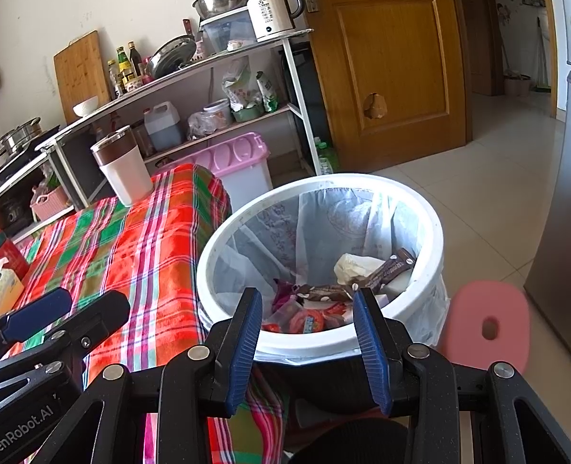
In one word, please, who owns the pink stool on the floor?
Unknown

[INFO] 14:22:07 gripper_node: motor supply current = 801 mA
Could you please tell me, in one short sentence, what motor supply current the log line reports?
The log line reports a motor supply current of 801 mA.

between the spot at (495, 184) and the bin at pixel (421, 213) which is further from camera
the spot at (495, 184)

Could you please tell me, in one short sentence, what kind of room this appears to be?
It appears to be a kitchen.

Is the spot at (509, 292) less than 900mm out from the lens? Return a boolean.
true

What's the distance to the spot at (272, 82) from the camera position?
1324mm

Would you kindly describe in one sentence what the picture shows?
A black gripper is held in front of a round white bin lined with a clear bag and containing some scraps, beside a table with a red and green plaid cover, with shelves of kitchenware and a wooden door behind.

